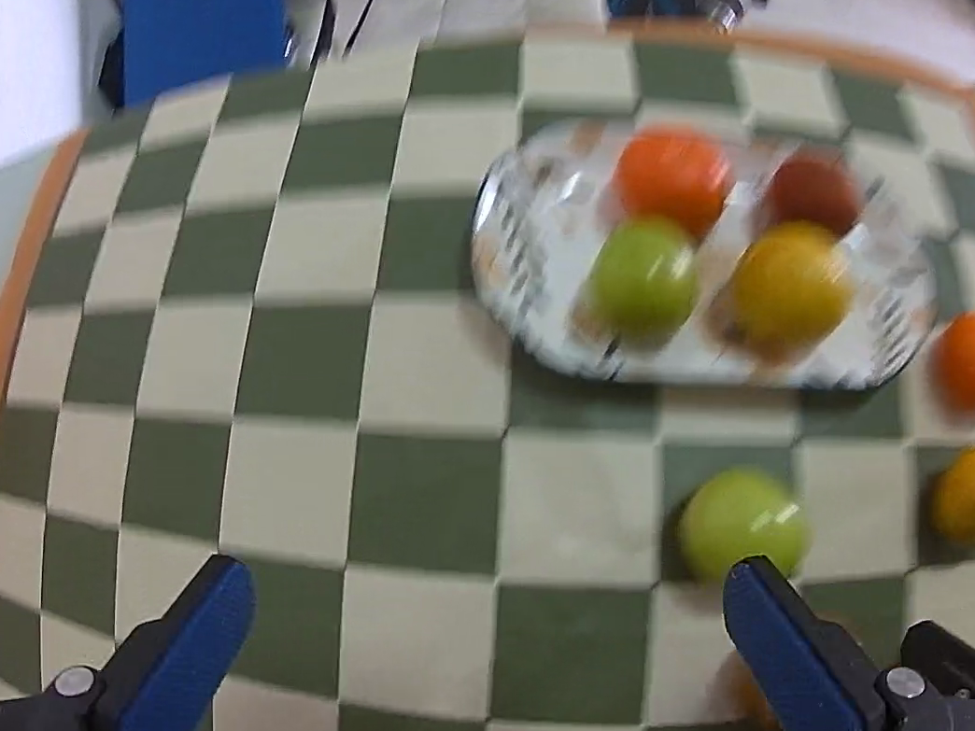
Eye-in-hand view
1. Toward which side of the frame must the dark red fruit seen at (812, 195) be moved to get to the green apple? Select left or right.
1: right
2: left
2
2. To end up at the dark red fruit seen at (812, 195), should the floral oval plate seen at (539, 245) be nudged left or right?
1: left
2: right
2
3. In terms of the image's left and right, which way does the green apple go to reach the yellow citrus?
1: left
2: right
2
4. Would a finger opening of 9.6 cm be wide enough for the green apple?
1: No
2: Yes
2
